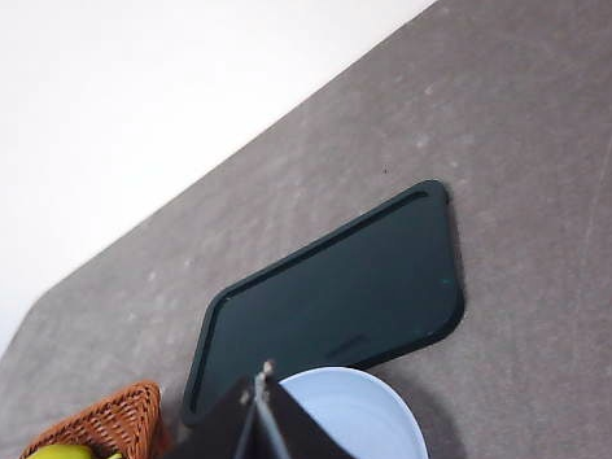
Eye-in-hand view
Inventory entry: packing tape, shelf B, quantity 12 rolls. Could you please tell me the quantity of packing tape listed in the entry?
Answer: The entry lists 12 rolls of packing tape.
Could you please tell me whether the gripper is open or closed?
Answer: The gripper appears to be closed, with its fingers together.
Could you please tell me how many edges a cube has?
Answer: A cube has twelve edges.
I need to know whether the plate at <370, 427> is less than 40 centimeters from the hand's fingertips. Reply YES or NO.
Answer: YES
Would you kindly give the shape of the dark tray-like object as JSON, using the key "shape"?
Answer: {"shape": "rectangle with rounded corners"}
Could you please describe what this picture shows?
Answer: A dark gripper reaches over a grey surface holding a dark rectangular tray-like object, a pale round dish and a brown wicker basket with something yellow-green in it.
